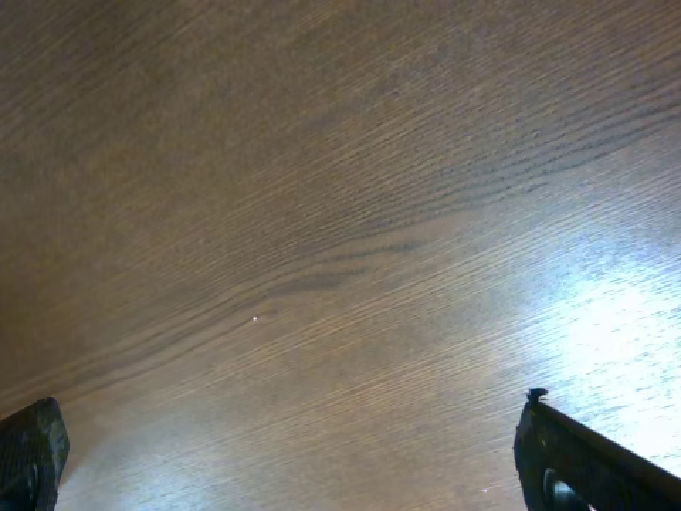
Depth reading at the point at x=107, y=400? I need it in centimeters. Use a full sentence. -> Looking through the camera, the point at x=107, y=400 is about 32.0 cm away.
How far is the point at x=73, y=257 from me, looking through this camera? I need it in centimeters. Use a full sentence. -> In camera coordinates, the point at x=73, y=257 has a depth of 28.7 cm.
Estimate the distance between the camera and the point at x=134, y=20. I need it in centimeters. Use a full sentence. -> The distance from the camera to the point at x=134, y=20 is 24.4 cm.
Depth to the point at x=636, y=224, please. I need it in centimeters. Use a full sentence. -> From the viewpoint of this photo, the point at x=636, y=224 is 27.2 cm away.
